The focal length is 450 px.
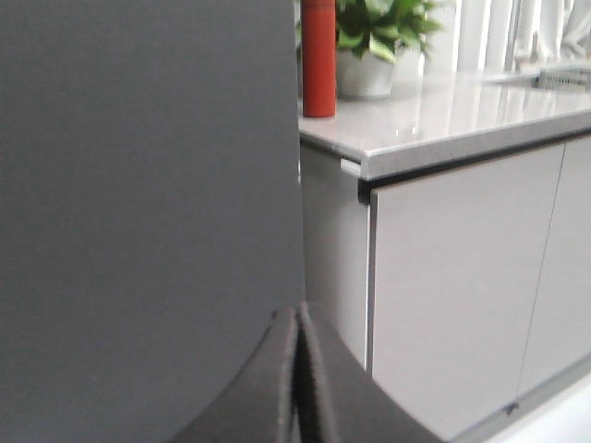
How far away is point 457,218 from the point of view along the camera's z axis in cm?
90.6

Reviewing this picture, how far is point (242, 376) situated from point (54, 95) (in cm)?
40.8

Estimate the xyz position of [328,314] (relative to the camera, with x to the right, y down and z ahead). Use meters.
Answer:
(0.075, 0.218, 0.957)

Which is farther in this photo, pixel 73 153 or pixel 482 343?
pixel 482 343

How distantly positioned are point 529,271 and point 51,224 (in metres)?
1.05

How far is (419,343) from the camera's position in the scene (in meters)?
0.98

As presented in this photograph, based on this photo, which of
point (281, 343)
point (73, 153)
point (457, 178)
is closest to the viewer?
point (281, 343)

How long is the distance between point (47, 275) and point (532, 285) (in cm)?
109.2

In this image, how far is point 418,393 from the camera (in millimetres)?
1049

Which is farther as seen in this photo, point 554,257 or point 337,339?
point 554,257

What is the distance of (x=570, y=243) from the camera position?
1.16 meters

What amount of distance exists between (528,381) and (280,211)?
1.13m

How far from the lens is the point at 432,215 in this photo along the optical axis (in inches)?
34.16

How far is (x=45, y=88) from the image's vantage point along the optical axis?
40.3 cm

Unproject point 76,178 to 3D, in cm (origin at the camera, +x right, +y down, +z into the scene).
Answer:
(-20.8, -3.1, 44.1)

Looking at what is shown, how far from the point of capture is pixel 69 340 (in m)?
0.48

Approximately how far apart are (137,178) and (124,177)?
0.01 m

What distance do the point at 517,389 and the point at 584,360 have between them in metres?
0.37

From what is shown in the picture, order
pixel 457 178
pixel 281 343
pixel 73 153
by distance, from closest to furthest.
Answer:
pixel 281 343 < pixel 73 153 < pixel 457 178

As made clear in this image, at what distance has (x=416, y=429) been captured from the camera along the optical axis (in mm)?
64

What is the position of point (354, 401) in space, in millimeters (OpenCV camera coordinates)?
(10, 30, 72)

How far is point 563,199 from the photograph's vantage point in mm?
1079

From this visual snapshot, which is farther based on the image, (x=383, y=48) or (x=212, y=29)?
(x=383, y=48)
